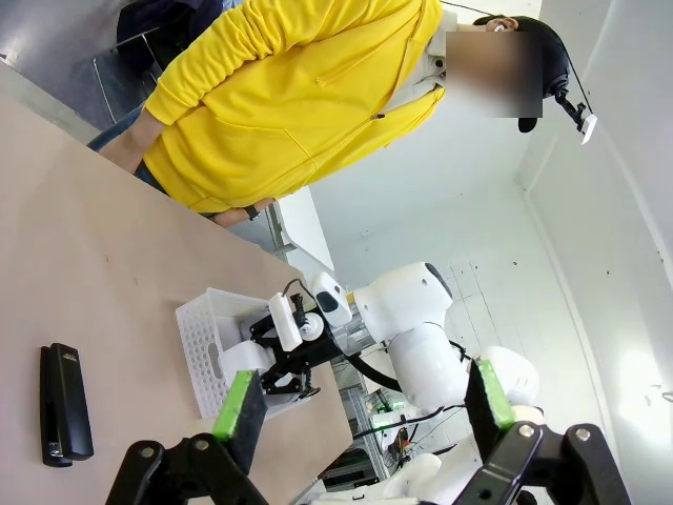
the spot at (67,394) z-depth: 0.3m
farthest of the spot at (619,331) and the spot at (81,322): the spot at (619,331)
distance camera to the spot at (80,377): 0.3m
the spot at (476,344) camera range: 2.6m
